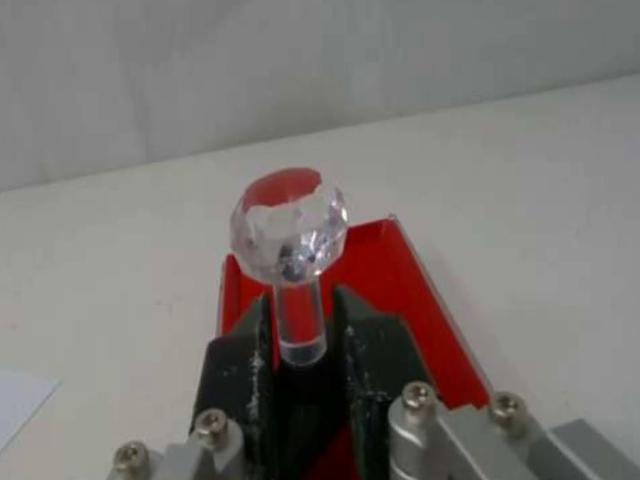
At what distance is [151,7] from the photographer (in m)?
0.355

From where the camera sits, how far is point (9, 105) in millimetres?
376

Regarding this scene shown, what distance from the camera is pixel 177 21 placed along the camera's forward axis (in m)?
0.360

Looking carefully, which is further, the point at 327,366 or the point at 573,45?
the point at 573,45

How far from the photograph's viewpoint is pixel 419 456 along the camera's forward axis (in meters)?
0.085

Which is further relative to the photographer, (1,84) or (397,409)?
(1,84)

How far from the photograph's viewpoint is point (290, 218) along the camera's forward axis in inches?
4.50

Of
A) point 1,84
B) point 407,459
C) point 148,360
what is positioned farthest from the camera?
point 1,84

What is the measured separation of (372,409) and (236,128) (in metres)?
0.332

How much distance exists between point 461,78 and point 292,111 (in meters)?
0.148

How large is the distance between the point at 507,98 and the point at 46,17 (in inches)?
15.88

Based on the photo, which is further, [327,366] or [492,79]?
[492,79]

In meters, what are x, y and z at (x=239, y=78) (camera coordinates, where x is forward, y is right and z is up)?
(0.380, -0.072, 0.107)

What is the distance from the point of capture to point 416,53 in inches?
14.93

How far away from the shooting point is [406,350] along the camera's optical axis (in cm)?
10.8

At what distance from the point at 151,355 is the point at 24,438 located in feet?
0.195

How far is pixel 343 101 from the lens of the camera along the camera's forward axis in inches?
15.42

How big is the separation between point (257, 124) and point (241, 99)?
0.022m

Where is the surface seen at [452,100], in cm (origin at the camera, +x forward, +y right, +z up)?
(39.7, 11.5, 9.2)

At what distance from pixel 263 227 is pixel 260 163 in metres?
0.261

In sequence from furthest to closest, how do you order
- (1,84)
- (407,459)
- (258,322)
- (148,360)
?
(1,84) > (148,360) > (258,322) > (407,459)

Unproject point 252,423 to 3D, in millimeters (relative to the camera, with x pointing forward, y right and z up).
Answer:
(92, -15, -30)

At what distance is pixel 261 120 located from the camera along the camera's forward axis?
0.395 meters
